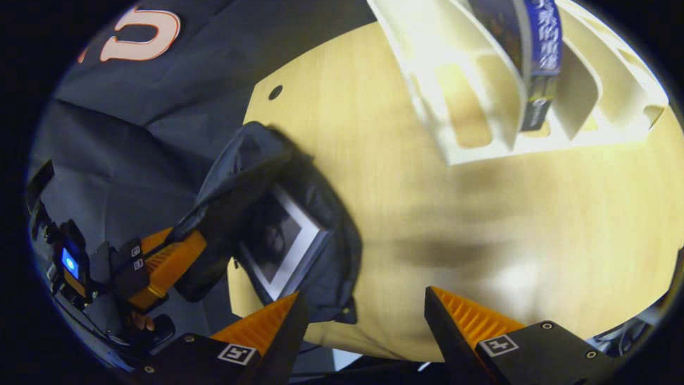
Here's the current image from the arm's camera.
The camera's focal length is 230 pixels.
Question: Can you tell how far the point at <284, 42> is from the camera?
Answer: 463 mm

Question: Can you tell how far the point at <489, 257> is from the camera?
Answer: 202 mm

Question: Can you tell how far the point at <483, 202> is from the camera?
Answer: 220 mm

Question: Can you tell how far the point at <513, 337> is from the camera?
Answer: 54 mm

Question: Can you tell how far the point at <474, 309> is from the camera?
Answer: 93 mm

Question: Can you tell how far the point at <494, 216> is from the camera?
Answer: 209 mm

